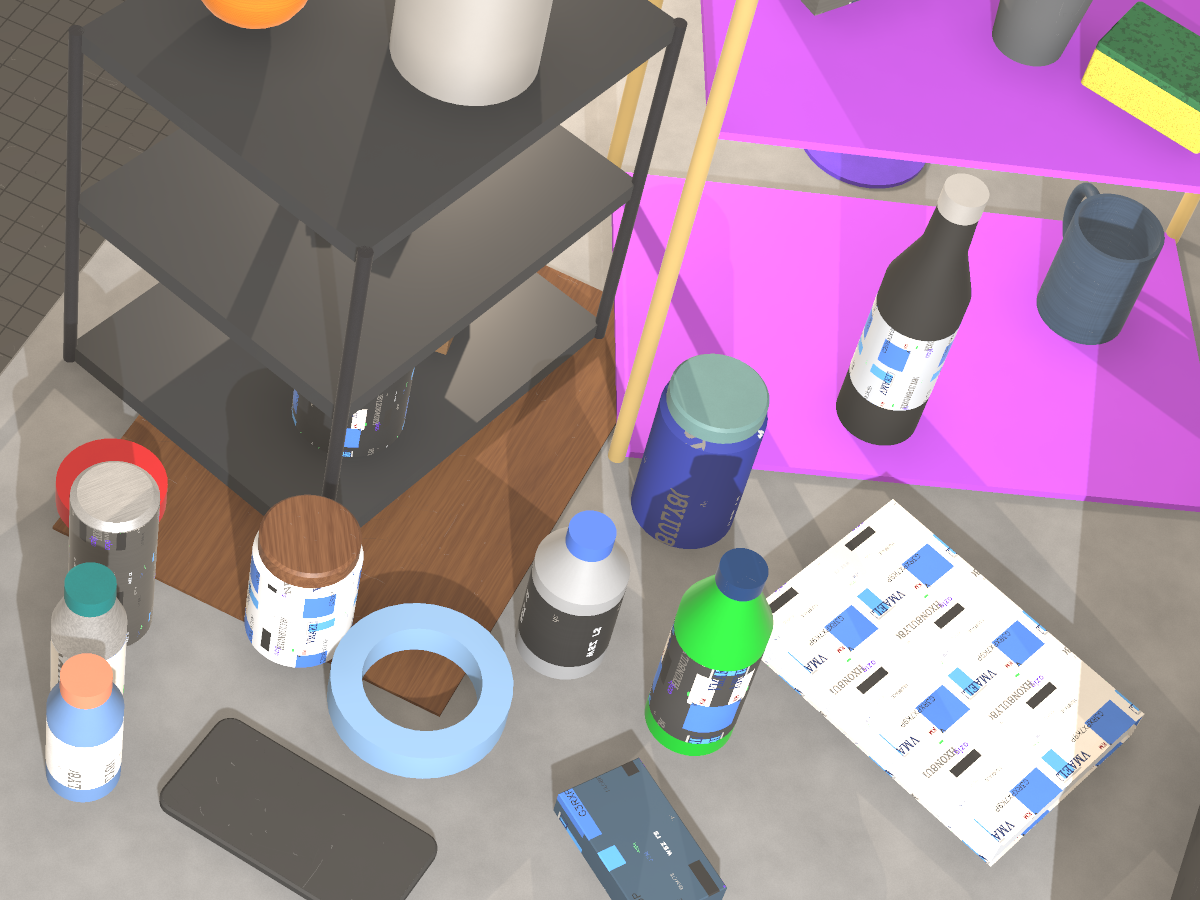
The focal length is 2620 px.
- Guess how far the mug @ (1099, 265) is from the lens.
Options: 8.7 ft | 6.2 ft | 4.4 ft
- 6.2 ft
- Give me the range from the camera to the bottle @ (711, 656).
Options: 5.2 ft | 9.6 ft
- 5.2 ft
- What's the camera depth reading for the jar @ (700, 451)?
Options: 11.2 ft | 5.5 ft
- 5.5 ft
